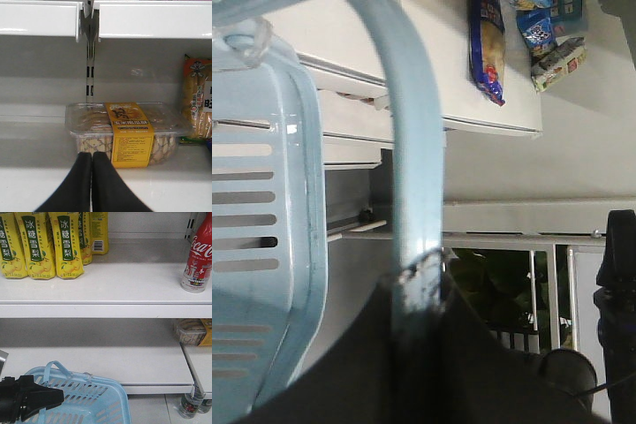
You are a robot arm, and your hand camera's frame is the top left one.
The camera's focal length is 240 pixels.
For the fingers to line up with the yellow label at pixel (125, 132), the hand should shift 6.0 cm to the right.
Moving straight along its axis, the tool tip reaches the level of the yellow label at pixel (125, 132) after 28.7 cm.
